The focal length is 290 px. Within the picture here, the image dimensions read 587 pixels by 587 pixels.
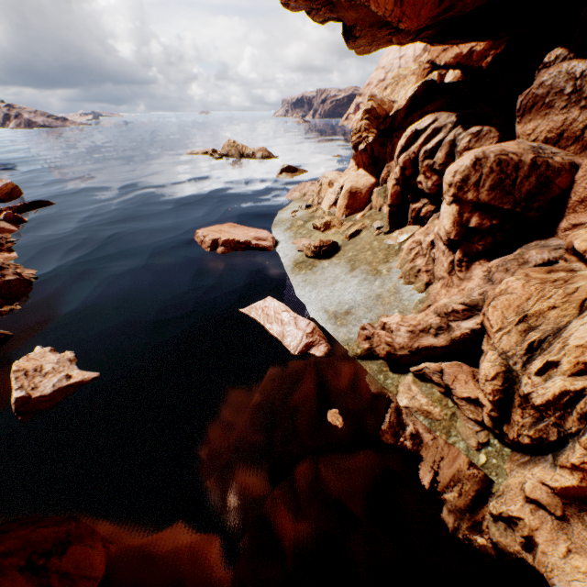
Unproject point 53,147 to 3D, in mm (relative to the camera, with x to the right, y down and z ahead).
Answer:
(-52096, -31775, 63750)

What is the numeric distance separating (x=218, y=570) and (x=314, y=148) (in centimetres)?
6156

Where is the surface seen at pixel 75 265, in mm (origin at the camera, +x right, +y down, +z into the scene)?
(-11481, -1474, 15469)

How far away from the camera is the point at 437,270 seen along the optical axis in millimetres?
9305

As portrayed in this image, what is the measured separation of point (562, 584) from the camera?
16.1 feet

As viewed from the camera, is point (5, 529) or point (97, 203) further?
point (97, 203)

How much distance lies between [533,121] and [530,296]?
183 inches

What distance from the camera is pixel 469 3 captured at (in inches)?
507

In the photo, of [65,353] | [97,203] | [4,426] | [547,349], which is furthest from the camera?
[97,203]

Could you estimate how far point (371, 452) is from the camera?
6.97 m

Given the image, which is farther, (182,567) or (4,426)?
(4,426)

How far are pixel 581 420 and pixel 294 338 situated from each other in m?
7.03

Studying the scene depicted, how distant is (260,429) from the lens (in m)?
7.48

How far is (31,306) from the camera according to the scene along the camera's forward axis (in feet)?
40.3

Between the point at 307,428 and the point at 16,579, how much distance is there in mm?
5729

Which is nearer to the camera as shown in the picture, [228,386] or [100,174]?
[228,386]

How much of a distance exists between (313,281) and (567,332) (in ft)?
29.6

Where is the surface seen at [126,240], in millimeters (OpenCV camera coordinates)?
(-10417, -3282, 18266)

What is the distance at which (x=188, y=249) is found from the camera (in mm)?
16984

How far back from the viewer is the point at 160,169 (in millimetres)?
39406

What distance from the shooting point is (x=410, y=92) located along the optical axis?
45.2 metres

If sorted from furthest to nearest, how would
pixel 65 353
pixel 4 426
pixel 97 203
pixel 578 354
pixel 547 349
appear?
pixel 97 203 > pixel 65 353 > pixel 4 426 > pixel 547 349 > pixel 578 354

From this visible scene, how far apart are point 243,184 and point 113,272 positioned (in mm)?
19651
